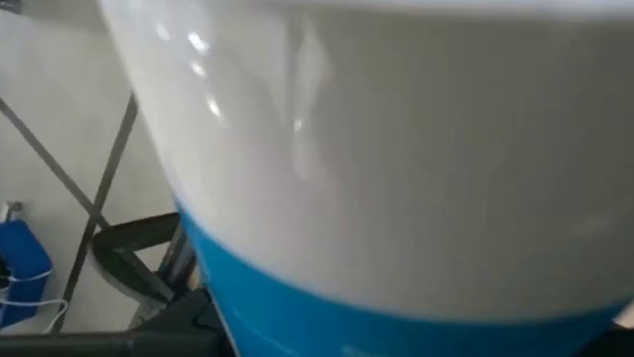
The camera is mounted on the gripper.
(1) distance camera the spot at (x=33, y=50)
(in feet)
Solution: 6.0 feet
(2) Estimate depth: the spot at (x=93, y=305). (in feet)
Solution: 5.7 feet
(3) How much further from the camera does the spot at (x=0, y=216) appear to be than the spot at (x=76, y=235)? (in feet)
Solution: 0.9 feet
